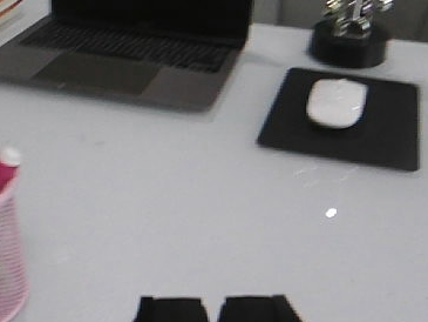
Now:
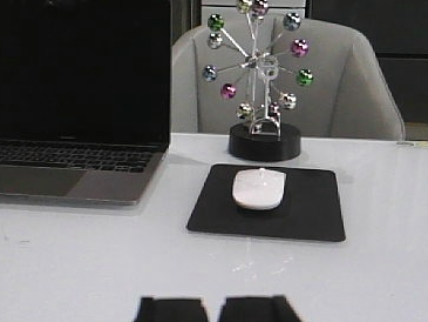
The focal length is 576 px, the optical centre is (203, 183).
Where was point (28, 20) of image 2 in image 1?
out of view
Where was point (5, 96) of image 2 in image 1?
out of view
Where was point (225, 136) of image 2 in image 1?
[307, 32]
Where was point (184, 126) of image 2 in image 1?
[265, 12]
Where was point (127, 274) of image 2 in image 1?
[195, 188]
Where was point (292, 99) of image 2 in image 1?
[387, 0]
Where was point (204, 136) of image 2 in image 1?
[284, 31]
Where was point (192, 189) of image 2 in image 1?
[267, 96]
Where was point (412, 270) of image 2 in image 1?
out of view
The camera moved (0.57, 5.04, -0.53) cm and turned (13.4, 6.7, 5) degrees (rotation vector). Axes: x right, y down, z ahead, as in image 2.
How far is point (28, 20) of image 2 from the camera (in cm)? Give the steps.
Match in image 1: out of view, so can't triangulate
Depth by eye ≈ 82.8 cm
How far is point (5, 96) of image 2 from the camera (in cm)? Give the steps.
Match in image 1: out of view, so can't triangulate
Depth by eye ≈ 86.0 cm
